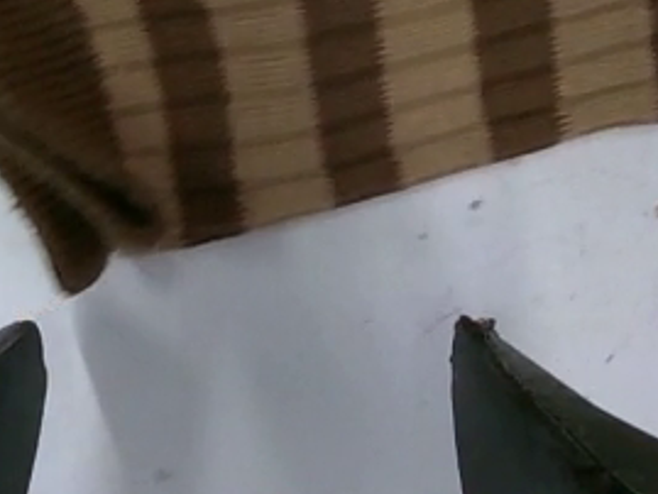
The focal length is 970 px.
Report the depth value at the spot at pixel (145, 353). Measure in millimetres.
171 millimetres

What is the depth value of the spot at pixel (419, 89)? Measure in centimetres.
14 centimetres

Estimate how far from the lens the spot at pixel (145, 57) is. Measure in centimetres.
14 centimetres

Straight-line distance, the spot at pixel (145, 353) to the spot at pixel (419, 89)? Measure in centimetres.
7 centimetres

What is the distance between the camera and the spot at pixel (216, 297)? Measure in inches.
7 inches

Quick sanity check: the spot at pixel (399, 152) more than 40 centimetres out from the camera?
no

